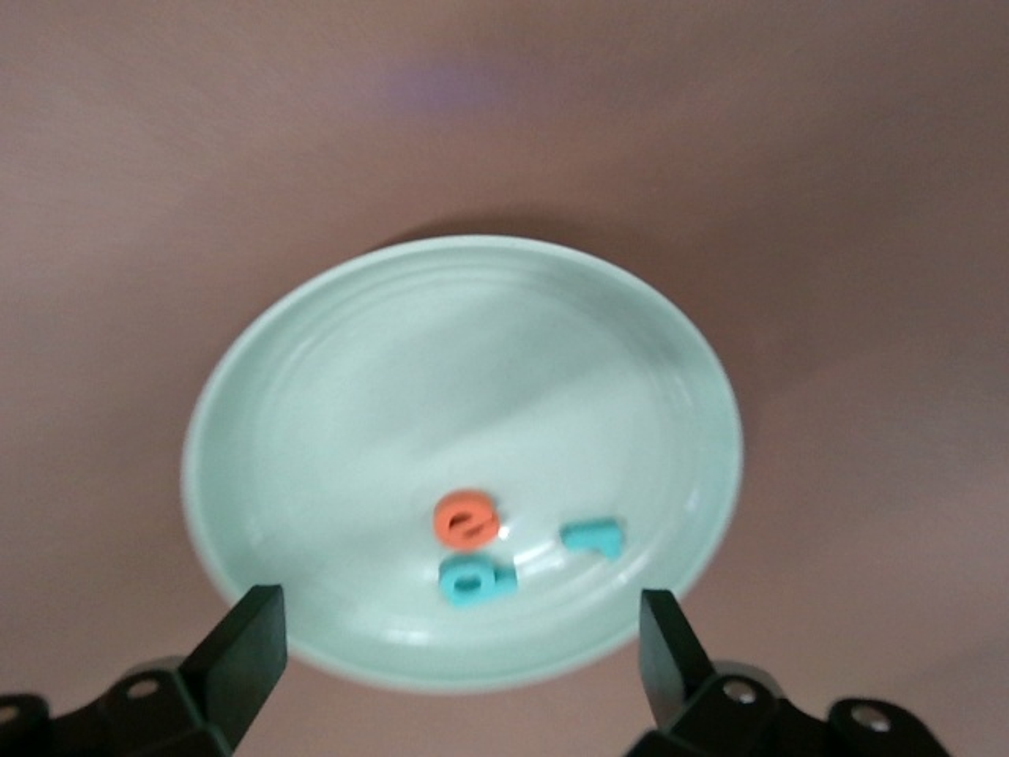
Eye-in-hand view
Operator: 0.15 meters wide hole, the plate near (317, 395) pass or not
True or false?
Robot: false
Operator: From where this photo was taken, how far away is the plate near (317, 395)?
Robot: around 22 centimeters
